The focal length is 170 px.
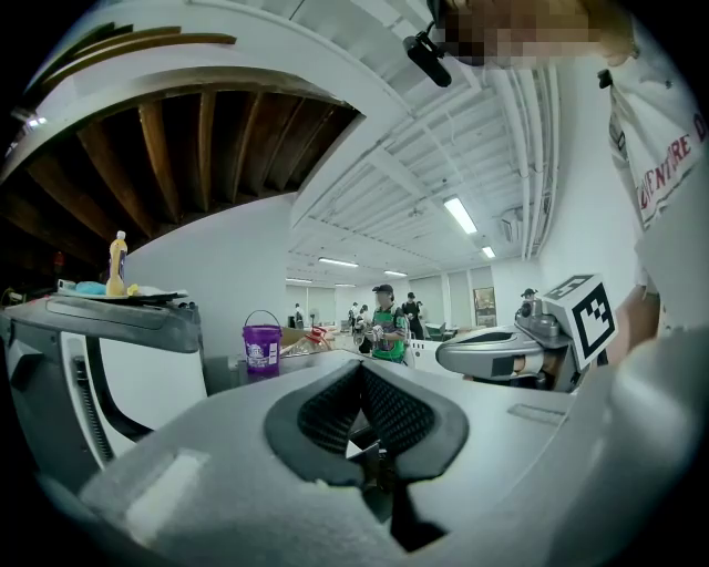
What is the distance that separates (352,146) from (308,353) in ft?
5.143

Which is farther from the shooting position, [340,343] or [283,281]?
[340,343]

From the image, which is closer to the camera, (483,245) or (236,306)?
(236,306)

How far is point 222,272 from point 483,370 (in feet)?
5.936

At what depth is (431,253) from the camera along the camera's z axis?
14.440 ft

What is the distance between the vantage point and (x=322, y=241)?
12.215 ft

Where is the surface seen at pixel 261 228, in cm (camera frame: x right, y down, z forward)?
(-100.5, -53.9, 160.4)

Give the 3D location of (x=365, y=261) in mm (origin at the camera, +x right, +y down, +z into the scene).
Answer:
(261, -532, 5089)

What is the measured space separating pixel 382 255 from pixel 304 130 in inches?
146.53

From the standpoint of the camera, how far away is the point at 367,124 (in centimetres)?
96.3

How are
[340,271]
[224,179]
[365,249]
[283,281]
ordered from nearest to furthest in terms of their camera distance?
[224,179], [283,281], [365,249], [340,271]

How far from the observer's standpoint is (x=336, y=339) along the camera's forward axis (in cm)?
488.4

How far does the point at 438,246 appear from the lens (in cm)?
390.0

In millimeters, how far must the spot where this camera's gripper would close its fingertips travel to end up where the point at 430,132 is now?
1565

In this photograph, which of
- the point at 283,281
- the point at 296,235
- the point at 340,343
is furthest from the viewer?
the point at 340,343

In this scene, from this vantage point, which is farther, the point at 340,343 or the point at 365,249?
the point at 340,343

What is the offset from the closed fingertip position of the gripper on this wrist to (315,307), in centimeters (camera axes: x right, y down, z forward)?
(-148.0, 95.1, 570.1)

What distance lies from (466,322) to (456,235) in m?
2.799

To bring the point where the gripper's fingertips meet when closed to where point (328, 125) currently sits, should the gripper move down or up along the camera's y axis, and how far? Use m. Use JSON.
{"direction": "up", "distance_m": 1.341}

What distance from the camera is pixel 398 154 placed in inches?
58.48

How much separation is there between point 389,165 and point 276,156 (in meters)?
1.064

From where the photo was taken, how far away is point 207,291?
1200mm

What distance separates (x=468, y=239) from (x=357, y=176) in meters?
2.551

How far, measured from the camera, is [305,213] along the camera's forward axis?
2.147 m

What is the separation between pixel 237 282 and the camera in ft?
4.585

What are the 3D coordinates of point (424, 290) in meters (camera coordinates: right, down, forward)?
(2.380, 0.402, 5.577)

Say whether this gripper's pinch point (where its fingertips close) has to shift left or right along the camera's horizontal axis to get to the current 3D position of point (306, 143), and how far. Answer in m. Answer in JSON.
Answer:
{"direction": "left", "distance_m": 0.419}
